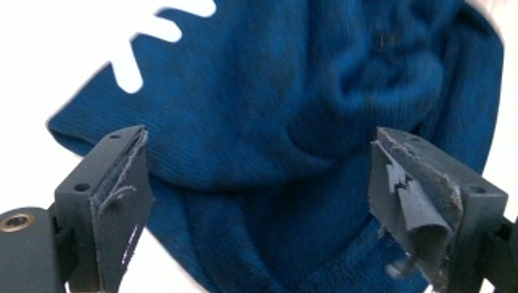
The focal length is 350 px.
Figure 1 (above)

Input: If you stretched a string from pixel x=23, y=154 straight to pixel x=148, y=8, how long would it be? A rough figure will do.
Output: approx. 134 mm
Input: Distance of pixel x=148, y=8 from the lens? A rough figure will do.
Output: approx. 245 mm
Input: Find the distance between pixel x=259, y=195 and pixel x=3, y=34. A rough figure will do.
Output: approx. 214 mm
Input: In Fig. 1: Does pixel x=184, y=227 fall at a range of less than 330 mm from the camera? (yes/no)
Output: yes
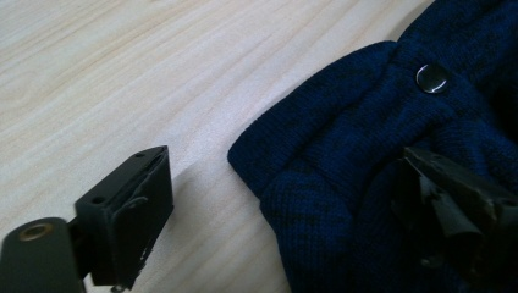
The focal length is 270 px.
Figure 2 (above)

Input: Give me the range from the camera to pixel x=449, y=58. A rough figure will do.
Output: approx. 106 mm
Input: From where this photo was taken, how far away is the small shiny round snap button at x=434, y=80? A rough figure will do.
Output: approx. 101 mm
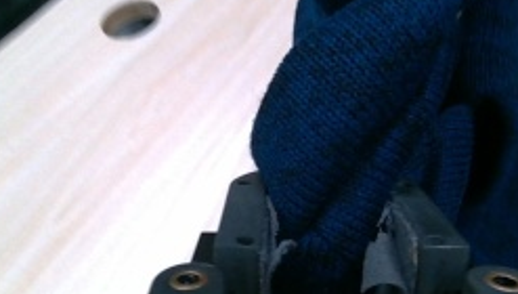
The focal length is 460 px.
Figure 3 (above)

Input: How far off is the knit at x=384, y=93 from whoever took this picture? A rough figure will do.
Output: approx. 88 mm
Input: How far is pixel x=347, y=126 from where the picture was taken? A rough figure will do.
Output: approx. 87 mm
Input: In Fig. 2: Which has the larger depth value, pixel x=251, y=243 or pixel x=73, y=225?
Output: pixel x=251, y=243
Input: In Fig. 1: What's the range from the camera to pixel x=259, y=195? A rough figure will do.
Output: approx. 163 mm
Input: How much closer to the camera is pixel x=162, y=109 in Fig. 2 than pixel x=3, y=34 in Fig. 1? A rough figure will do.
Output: 107 mm
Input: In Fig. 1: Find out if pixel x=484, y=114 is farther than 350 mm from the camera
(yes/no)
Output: no
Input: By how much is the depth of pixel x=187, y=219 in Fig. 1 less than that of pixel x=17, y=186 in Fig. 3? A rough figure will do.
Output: 151 mm
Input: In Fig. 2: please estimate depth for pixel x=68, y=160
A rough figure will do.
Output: approx. 109 mm
